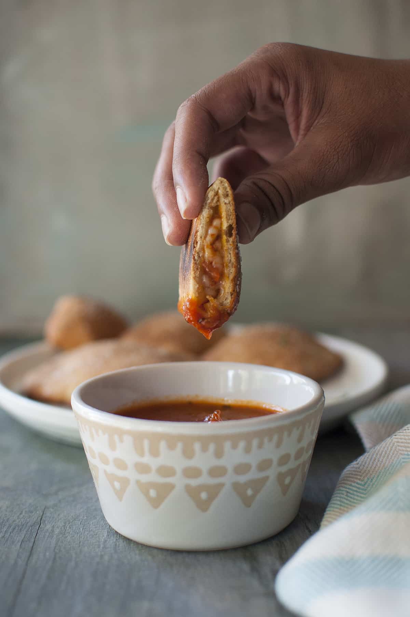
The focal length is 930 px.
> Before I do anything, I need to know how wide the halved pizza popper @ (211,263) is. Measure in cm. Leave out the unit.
2.6
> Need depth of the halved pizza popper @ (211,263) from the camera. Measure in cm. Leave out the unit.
41.2
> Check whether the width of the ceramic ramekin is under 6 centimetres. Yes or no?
no
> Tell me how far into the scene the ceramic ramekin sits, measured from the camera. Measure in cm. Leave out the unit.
36.8
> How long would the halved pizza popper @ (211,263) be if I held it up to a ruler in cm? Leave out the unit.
7.0
